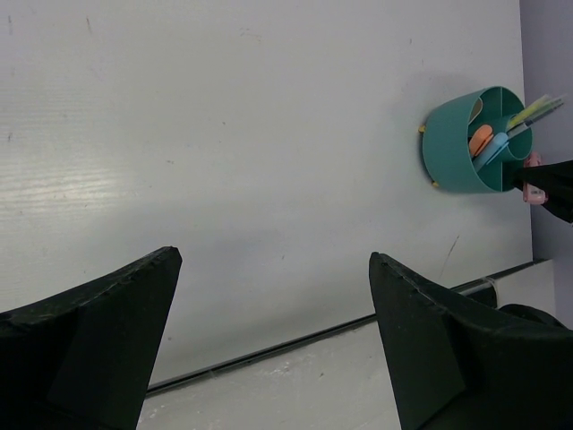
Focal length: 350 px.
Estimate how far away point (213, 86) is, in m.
0.402
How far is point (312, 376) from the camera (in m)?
0.467
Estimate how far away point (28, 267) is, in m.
0.328
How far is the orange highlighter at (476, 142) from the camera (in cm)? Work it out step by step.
Real size ≈ 3.9 cm
Edge pixels: (469, 151), (490, 127)
Size in pixels = sqrt((490 - 469)^2 + (151 - 127)^2) = 32 px
Depth = focal length * real size / size in pixels = 350 * 3.9 / 32 = 42.7 cm
